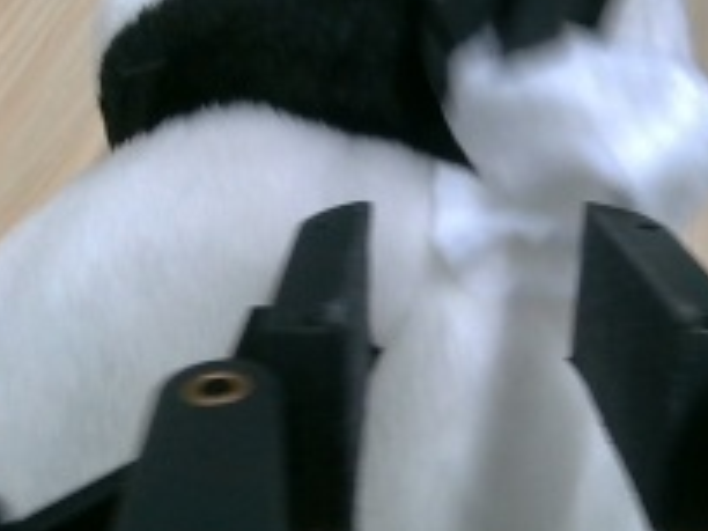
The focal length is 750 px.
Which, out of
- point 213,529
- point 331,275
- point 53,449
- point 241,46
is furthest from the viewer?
point 241,46

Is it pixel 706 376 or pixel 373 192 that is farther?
pixel 373 192

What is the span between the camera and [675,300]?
73 millimetres

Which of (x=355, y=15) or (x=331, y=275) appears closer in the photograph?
(x=331, y=275)

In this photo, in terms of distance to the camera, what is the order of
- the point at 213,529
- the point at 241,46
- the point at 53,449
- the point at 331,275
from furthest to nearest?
the point at 241,46 → the point at 53,449 → the point at 331,275 → the point at 213,529

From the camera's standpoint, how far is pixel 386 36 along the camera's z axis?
125 millimetres

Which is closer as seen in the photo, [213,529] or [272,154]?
[213,529]

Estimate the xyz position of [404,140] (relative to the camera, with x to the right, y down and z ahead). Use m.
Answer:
(0.009, -0.021, 0.125)

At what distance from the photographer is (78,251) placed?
0.123m

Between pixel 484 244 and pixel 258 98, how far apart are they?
0.047 m

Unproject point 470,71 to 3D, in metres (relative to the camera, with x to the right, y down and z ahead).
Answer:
(0.018, -0.030, 0.112)

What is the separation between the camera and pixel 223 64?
135 mm

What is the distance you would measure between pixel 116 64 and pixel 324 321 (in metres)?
0.104

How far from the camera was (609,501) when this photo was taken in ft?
0.398

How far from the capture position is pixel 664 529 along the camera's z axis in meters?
0.078

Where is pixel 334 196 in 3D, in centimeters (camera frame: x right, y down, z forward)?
(-0.3, -1.1, 12.3)

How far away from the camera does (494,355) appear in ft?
0.387

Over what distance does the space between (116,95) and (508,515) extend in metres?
0.109

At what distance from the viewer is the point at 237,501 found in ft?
0.180

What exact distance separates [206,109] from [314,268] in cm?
6.5

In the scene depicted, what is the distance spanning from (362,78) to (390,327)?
0.042 metres

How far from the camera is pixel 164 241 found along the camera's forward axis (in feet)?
0.399
